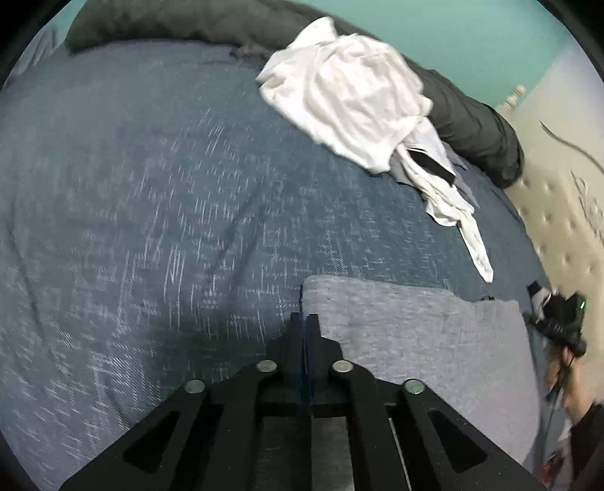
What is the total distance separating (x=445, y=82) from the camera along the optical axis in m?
0.57

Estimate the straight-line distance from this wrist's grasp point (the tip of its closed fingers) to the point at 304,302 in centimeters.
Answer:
1.8

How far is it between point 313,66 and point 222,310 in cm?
35.6

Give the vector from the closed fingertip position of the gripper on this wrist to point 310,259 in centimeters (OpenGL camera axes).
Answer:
(0.6, 3.4, -4.1)

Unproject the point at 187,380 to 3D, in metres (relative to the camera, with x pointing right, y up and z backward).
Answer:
(-0.060, -0.063, -0.099)

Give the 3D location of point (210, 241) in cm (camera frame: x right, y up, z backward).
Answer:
(-6.0, 1.1, -14.3)

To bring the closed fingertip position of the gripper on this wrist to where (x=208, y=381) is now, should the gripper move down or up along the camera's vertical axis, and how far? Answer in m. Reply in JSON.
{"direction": "down", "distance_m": 0.029}

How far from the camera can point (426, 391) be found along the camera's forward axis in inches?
2.41

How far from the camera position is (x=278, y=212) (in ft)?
0.59

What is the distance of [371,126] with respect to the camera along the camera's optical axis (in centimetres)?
29.3

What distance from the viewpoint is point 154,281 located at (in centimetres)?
11.5

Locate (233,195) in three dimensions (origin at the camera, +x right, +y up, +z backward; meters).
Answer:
(-0.053, 0.049, -0.170)

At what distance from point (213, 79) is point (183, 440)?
391 millimetres

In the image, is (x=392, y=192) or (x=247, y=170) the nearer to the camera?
(x=247, y=170)

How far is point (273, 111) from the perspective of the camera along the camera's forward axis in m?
0.26

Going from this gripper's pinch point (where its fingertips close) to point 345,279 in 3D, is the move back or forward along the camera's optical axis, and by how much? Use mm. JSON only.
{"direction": "forward", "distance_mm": 30}

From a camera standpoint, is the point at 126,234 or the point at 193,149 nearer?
the point at 126,234

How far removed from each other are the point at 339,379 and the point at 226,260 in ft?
0.33

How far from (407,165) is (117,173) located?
37.6 cm

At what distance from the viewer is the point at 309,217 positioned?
0.633 ft

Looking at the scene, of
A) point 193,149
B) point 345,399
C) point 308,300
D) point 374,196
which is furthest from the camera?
point 374,196

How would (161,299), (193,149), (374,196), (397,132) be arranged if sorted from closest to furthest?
(161,299) → (193,149) → (374,196) → (397,132)

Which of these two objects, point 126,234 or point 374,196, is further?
point 374,196

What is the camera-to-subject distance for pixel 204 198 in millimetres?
156

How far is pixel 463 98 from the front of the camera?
1.920ft

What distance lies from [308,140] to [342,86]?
0.383ft

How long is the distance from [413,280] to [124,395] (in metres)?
0.25
